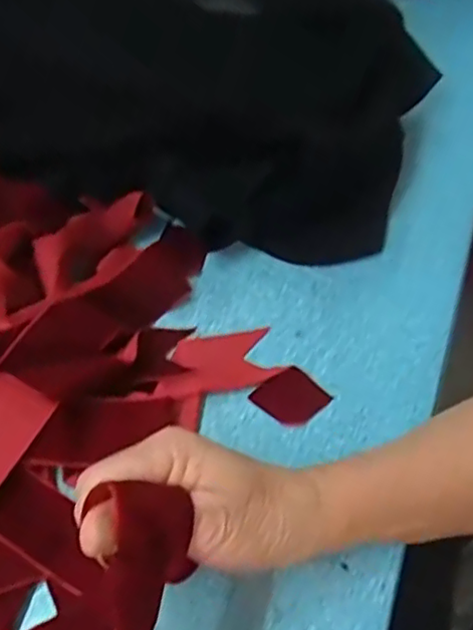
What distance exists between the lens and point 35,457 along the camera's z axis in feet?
1.103

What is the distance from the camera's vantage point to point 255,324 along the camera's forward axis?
401mm

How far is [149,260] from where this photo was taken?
41.0 cm

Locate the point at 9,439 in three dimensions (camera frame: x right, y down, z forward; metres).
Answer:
(-0.121, 0.067, 0.333)

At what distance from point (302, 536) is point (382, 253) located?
0.686 feet

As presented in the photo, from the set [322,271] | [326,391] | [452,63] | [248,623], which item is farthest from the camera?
[452,63]

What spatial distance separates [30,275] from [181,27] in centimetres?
17.2

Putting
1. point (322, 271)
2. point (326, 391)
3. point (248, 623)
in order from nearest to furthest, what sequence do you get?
point (248, 623), point (326, 391), point (322, 271)

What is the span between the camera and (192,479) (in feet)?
0.871

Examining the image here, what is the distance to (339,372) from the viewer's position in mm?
385

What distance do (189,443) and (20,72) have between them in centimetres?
31.1

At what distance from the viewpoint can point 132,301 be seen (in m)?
0.399

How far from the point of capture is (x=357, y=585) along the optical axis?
12.64 inches

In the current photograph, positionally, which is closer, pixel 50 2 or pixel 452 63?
pixel 50 2

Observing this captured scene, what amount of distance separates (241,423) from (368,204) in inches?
6.47

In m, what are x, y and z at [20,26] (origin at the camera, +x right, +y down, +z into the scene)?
(-0.142, -0.187, 0.440)

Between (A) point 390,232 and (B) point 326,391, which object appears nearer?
(B) point 326,391

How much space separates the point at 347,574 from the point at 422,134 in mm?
307

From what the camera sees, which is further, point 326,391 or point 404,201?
point 404,201

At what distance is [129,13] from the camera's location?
0.405 metres

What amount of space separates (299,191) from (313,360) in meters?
0.108

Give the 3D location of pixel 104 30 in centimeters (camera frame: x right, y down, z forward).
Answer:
(-8.2, -17.3, 41.6)

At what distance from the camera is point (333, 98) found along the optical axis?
0.423 meters
